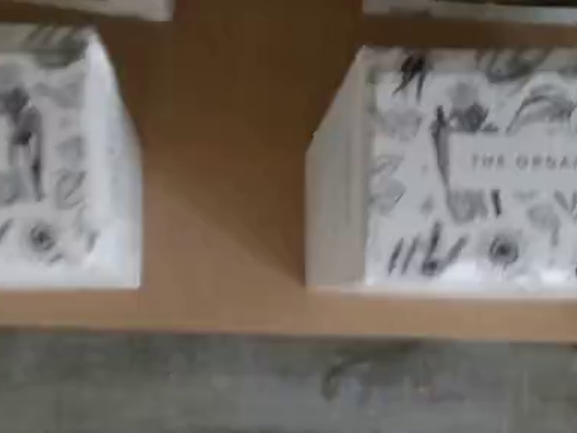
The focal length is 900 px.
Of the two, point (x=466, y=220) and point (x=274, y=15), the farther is point (x=274, y=15).
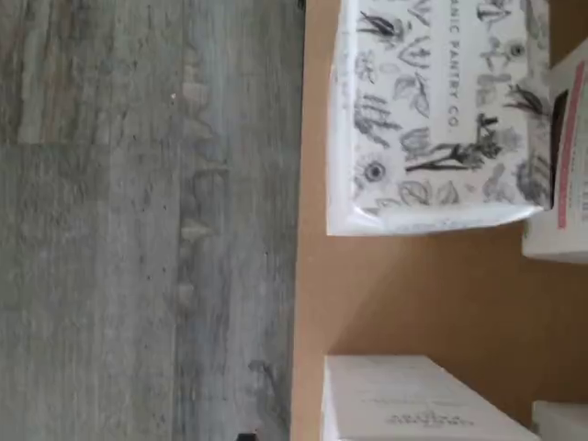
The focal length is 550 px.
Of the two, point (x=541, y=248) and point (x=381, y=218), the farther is point (x=541, y=248).
